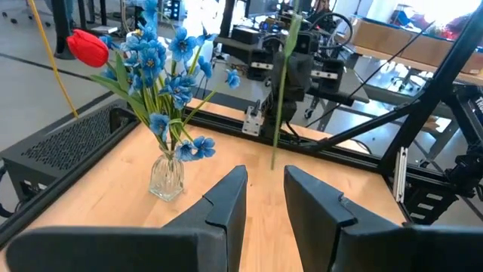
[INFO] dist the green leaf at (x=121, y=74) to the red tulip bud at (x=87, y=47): 1.9 inches.
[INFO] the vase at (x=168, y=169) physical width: 2.4 inches.
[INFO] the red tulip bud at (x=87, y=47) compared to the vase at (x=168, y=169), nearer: The red tulip bud.
